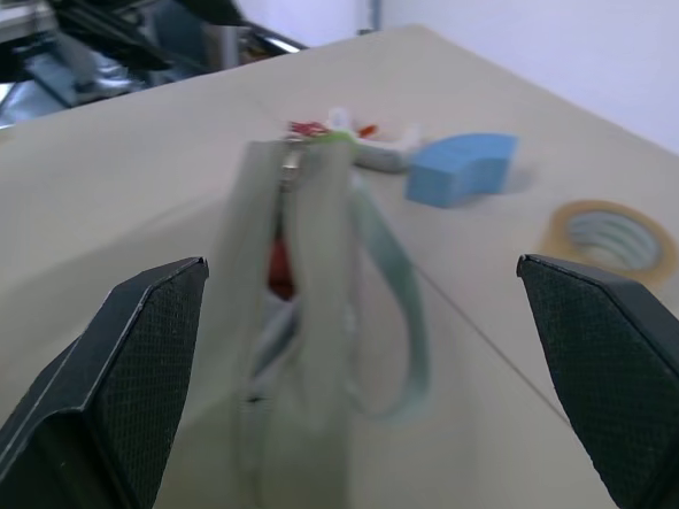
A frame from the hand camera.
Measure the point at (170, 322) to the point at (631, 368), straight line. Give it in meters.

About 0.073 meters.

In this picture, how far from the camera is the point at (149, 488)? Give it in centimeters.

About 6.7 centimeters.

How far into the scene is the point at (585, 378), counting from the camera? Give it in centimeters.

About 7.9 centimeters.

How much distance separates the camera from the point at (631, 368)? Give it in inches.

About 2.7 inches.

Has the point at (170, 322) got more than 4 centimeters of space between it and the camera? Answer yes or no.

Yes.

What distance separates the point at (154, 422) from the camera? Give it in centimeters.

About 6.9 centimeters.

